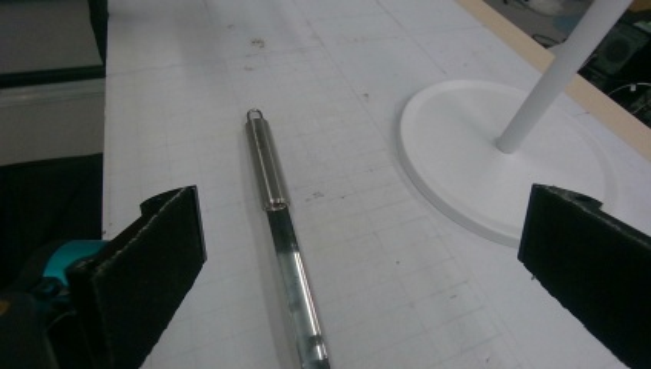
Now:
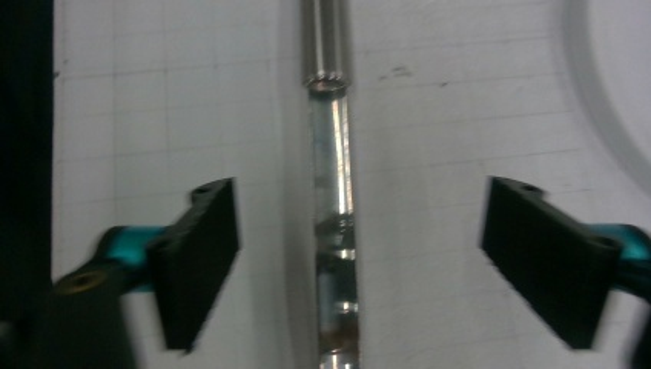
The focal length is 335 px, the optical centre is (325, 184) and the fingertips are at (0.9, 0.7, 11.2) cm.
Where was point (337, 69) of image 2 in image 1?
[280, 197]
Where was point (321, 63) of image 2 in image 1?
[270, 194]
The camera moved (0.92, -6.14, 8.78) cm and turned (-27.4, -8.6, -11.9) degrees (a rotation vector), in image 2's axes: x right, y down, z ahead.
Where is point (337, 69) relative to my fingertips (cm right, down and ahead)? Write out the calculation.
Same point in image 1: (280, 197)
Lens distortion: small
With the camera's turn undone = (280, 197) rotated by (27.4, 8.6, 11.9) degrees = (345, 23)
Shift in y = 23 - 69 = -46 px
Pixels from centre = 23 - 184 = -161 px
Depth = (focal length * move down - pixels from centre * move ahead) / shift = (335 * (-6.14) - (-161) * 8.78) / (-46) = (-2056.9 - (-1413.58)) / (-46) = -643.32 / (-46) = 14.0 cm
Right of the camera = (x - centre x) * depth / focal length = (337 - 325) * 14.0 / 335 = 0.5 cm
Down from the camera = (y - centre y) * depth / focal length = (69 - 184) * 14.0 / 335 = -4.8 cm
Offset = (right, down, depth) - fingertips = (0.5, -4.8, 14.0) - (0.9, 0.7, 11.2) = (-0.4, -5.5, 2.8) cm
If I closed now, would that point be between the fingertips? no
